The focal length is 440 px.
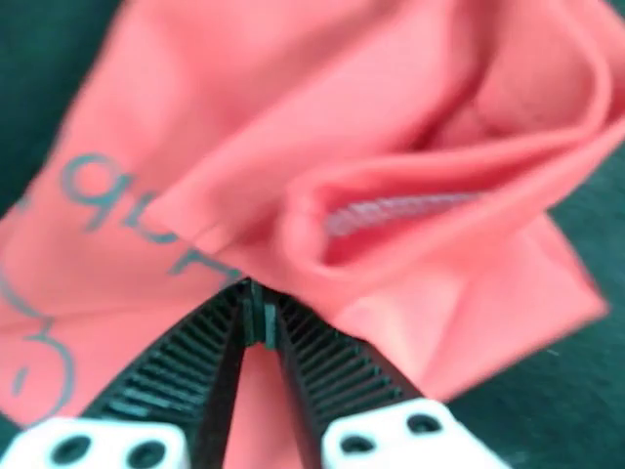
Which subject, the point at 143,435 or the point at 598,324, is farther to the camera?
the point at 598,324

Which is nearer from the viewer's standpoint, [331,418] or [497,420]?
[331,418]

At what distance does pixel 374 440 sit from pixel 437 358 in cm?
6.9

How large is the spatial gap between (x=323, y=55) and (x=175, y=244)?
69 millimetres

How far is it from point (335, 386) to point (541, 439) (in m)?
0.096

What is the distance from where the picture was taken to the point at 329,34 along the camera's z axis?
12.1 centimetres

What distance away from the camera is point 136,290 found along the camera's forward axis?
13.5cm

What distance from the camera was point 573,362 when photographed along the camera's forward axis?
5.54 inches

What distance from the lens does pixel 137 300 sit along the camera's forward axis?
0.136 meters

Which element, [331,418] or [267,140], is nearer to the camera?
[331,418]

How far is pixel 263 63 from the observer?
0.407 ft

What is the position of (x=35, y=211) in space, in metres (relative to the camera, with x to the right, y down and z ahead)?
(-0.081, -0.008, 0.129)

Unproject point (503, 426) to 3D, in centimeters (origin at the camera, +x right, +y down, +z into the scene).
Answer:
(6.3, 6.1, 14.5)

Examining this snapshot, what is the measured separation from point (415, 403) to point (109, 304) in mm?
98

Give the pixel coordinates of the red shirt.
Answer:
[293, 126]

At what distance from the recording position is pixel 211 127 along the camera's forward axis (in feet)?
0.418

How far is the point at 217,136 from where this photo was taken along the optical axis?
0.418 ft

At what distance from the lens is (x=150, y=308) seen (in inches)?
5.37
